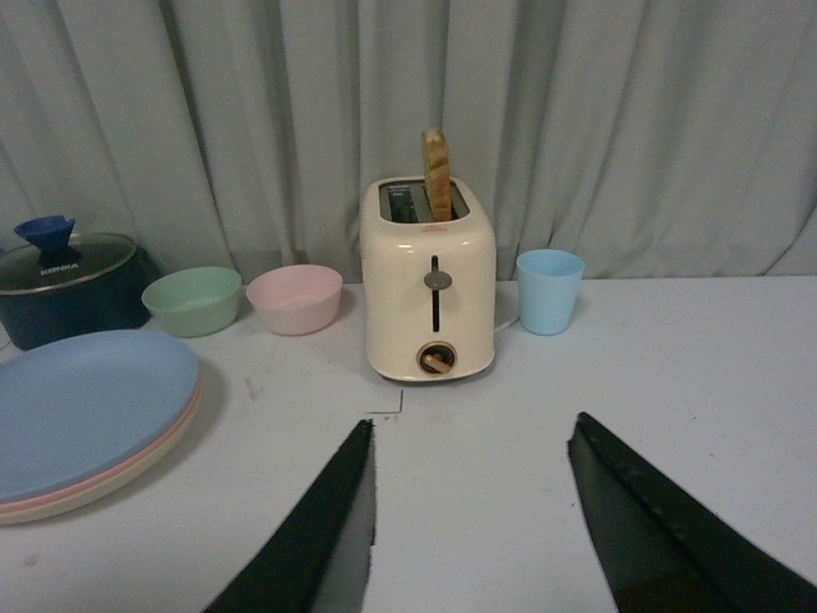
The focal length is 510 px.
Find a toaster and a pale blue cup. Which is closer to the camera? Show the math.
Toaster: at (429, 271), depth ≈ 45.1 cm
Pale blue cup: at (563, 280), depth ≈ 55.2 cm
Compare the depths: 45.1 < 55.2
Closer: toaster
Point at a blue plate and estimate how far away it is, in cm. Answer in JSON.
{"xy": [86, 401], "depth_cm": 50.5}
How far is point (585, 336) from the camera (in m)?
0.598
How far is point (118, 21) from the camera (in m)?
0.519
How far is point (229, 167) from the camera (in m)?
0.629
